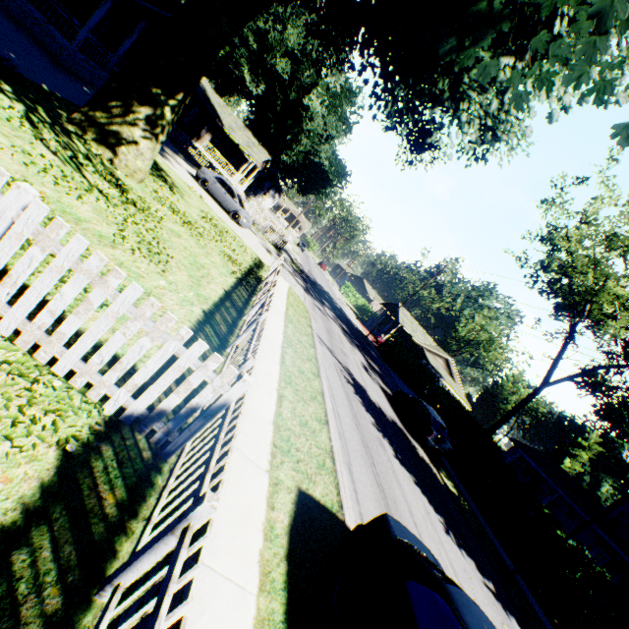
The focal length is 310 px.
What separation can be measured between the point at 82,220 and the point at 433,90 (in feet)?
34.0

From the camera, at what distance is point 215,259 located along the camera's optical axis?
1195cm

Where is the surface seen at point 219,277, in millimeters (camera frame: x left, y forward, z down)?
(3254, 10789, -1264)

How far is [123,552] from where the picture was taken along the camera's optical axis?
287 cm

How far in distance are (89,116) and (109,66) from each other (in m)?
9.97

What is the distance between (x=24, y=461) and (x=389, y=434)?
41.8 ft

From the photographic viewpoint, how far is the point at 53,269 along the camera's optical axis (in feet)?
10.5

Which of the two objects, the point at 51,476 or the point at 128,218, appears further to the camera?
the point at 128,218

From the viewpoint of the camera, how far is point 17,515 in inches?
98.1

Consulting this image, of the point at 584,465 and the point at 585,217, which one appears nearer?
the point at 585,217

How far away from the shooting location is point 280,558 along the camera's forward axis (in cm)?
407

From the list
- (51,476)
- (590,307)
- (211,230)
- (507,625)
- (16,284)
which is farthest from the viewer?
(590,307)

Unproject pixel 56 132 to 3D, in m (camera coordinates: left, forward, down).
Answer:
(7.18, 8.75, -5.07)

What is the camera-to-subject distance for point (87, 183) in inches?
313

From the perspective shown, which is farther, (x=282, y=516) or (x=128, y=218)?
(x=128, y=218)

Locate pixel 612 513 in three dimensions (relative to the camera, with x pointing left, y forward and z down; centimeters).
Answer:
(-2638, 2781, 1760)

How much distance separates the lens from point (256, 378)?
7219mm

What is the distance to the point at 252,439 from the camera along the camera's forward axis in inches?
214

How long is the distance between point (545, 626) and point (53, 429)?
16.4 meters

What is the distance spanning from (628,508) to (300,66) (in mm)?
58395

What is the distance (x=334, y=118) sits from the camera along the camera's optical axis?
1606 inches

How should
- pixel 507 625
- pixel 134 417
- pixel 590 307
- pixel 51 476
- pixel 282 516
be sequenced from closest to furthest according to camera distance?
pixel 51 476, pixel 134 417, pixel 282 516, pixel 507 625, pixel 590 307

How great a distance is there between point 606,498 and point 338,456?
84.7 meters
